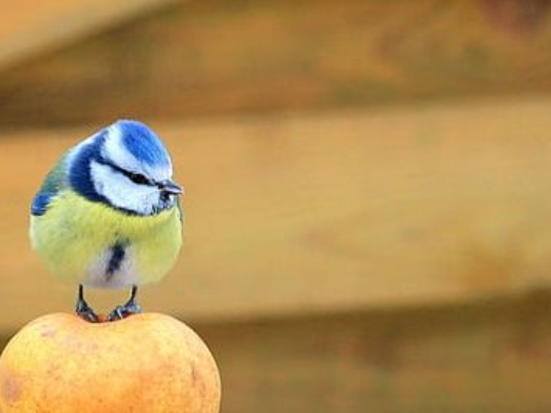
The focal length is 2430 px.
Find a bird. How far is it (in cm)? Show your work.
Position in the image: (109, 215)
Endpoints: (87, 320), (129, 120)
Apparent size = sqrt((129 - 87)^2 + (320 - 120)^2) = 204 px
Physical size: about 7.3 cm
Depth = focal length * physical size / apparent size = 2430 * 7.3 / 204 = 87.0 cm
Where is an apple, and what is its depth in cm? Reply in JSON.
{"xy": [106, 407], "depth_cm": 69.3}
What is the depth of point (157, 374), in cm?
70.0
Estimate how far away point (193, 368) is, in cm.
70.4
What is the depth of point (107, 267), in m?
0.857
